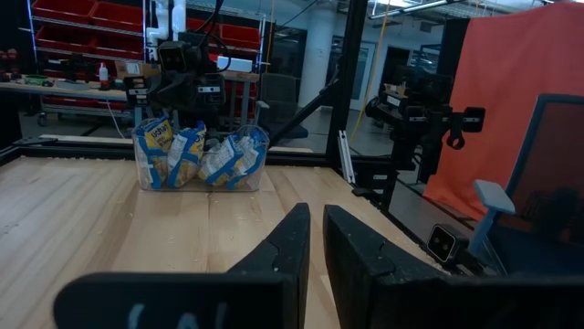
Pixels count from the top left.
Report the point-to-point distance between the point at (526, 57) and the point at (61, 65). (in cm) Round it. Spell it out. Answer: Three hundred ninety-five centimetres.
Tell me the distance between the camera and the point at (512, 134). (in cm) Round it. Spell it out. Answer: Two hundred seventeen centimetres.
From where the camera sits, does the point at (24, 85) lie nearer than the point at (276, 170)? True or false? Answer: False.
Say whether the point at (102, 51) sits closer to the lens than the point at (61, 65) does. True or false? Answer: False.
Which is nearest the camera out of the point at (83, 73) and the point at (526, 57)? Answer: The point at (526, 57).
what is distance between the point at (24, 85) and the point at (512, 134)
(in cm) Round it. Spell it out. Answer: Three hundred eighty-two centimetres.
